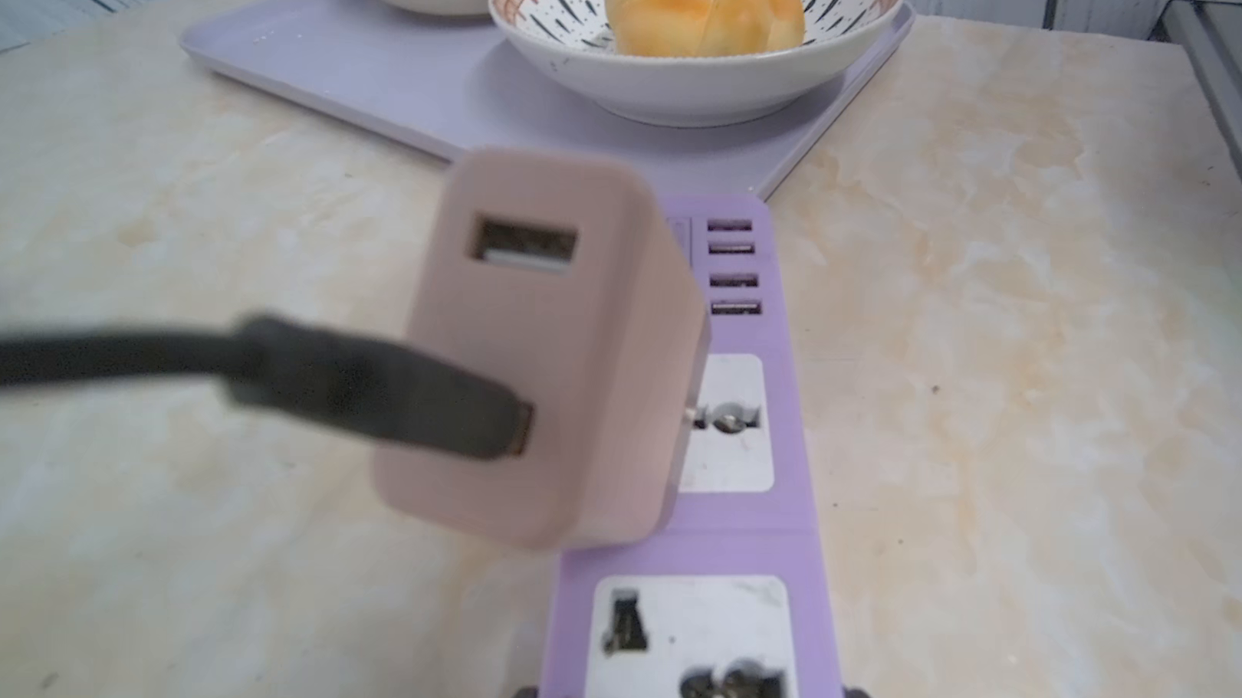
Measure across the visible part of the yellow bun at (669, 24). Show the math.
True span ~ 4.5 cm
Edge pixels: (611, 24), (706, 24)
Span in pixels = 706 - 611 = 95 px
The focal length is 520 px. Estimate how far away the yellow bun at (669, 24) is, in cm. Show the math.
Distance from the camera = focal length * true span / span in pixels = 520 * 4.5 / 95 = 24.6 cm
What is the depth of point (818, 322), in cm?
16.8
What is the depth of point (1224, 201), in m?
0.210
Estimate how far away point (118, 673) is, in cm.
10.7
